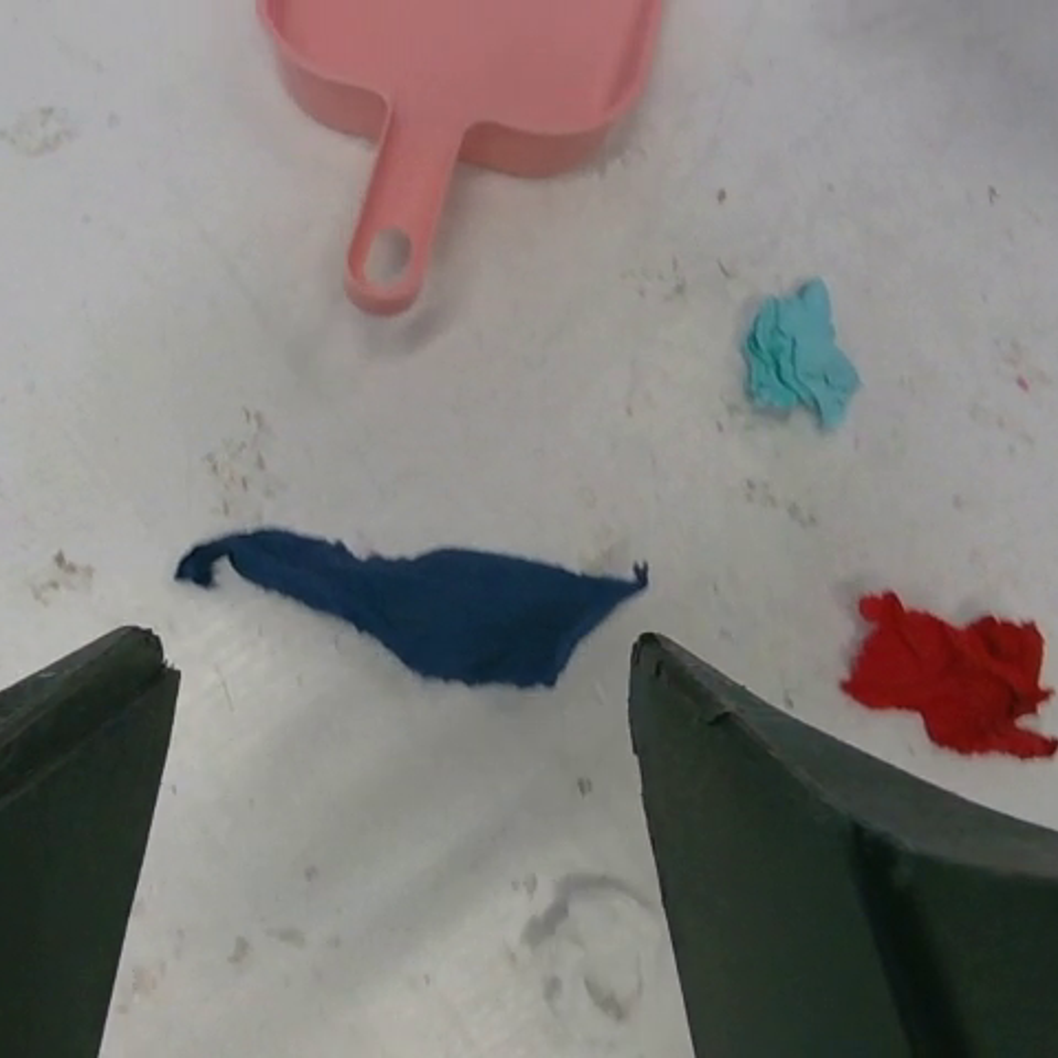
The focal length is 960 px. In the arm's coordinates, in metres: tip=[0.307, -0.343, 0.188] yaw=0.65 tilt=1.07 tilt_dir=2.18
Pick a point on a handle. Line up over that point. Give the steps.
Handle: pixel (389, 252)
Spot straight below the gripper: (371, 686)
Error right in the image ≈ 0.002 m
Error up in the image ≈ 0.141 m
Image right, in the arm's axes = (cos(yaw), sin(yaw)) = (cos(0.65), sin(0.65)) = (0.796, 0.605)
Image up, in the arm's axes = (-sin(yaw), cos(yaw)) = (-0.605, 0.796)
Move = error right * image right + error up * image up = 0.002 * (0.796, 0.605) + 0.141 * (-0.605, 0.796) = (-0.084, 0.113) m
New position = tip + move = (0.307, -0.343) + (-0.084, 0.113) = (0.223, -0.230) m
Distance to move = sqrt((-0.084)^2 + 0.113^2) = 0.141 m
Lined up to begin with (within 0.02 m)? 0.141 >= 0.02, so no
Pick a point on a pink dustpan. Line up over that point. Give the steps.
Pink dustpan: pixel (492, 82)
Spot straight below the gripper: (371, 686)
Error right in the image ≈ 0.039 m
Error up in the image ≈ 0.222 m
Image right, in the arm's axes = (cos(yaw), sin(yaw)) = (cos(0.65), sin(0.65)) = (0.796, 0.605)
Image up, in the arm's axes = (-sin(yaw), cos(yaw)) = (-0.605, 0.796)
Move = error right * image right + error up * image up = 0.039 * (0.796, 0.605) + 0.222 * (-0.605, 0.796) = (-0.103, 0.200) m
New position = tip + move = (0.307, -0.343) + (-0.103, 0.200) = (0.204, -0.143) m
Distance to move = sqrt((-0.103)^2 + 0.200^2) = 0.225 m
Lined up to begin with (within 0.02 m)? 0.225 >= 0.02, so no
